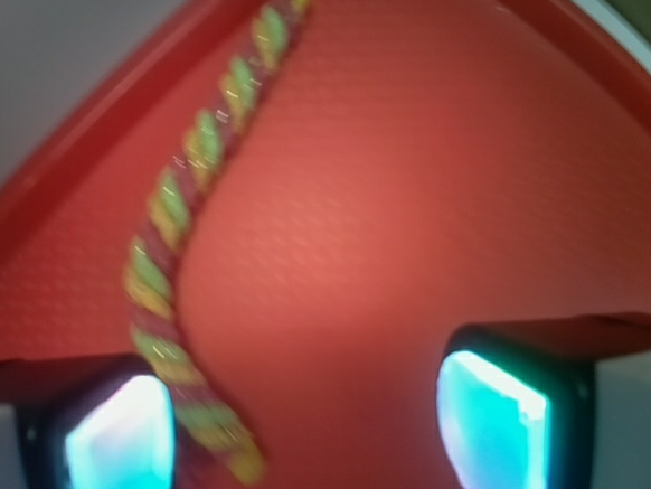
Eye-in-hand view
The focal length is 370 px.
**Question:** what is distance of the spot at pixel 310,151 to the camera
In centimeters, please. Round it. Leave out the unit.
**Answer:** 17

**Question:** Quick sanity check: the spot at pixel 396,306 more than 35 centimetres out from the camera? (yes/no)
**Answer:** no

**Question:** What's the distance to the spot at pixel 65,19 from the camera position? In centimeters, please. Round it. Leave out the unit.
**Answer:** 16

